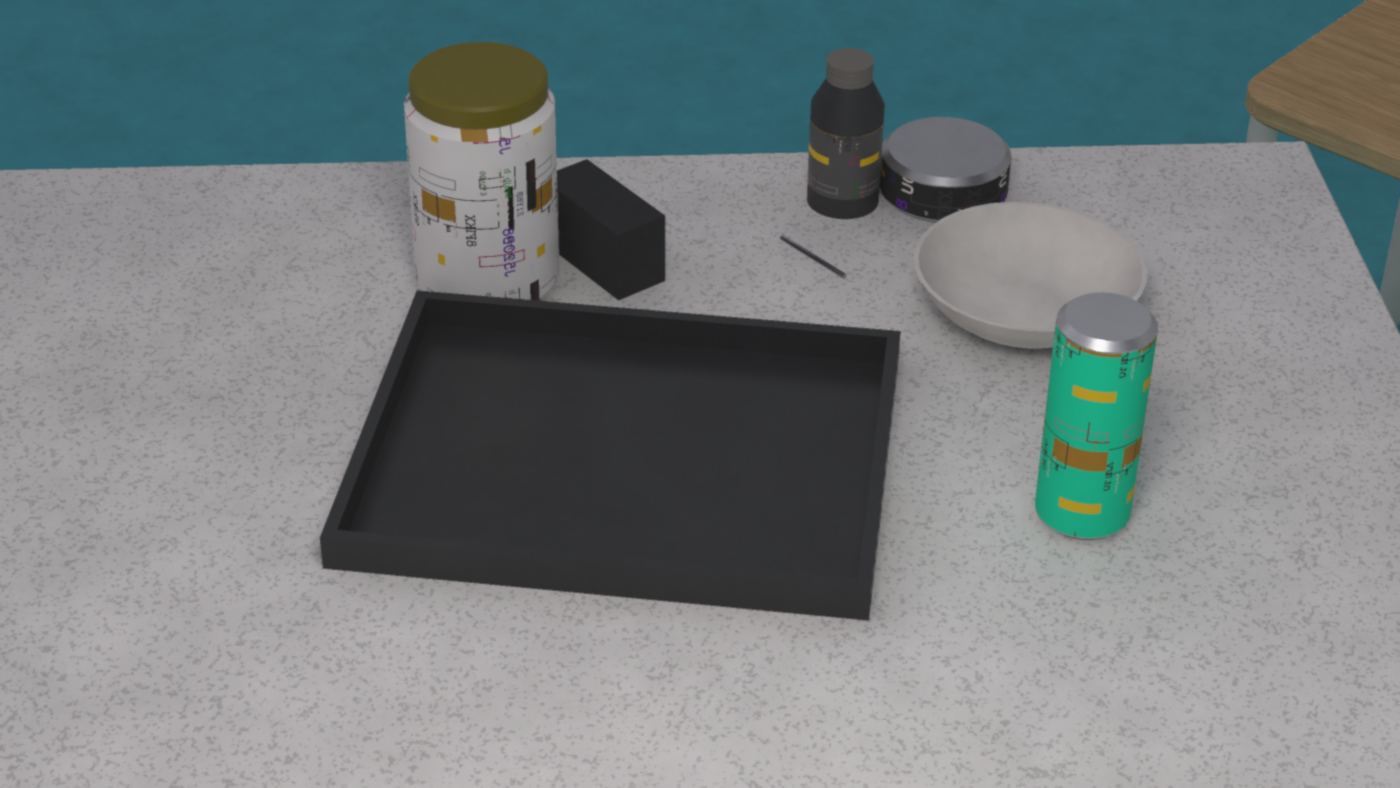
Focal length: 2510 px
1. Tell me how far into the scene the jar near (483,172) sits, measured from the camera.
1.47 meters
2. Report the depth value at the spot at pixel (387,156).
3.13 meters
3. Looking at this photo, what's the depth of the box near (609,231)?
1.53 meters
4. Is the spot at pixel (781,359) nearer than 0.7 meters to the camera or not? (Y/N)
N
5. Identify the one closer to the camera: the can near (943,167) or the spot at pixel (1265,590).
The spot at pixel (1265,590)
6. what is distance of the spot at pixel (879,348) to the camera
1.50 meters
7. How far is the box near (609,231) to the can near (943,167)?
0.23 meters
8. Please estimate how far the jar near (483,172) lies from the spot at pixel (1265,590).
0.51 meters
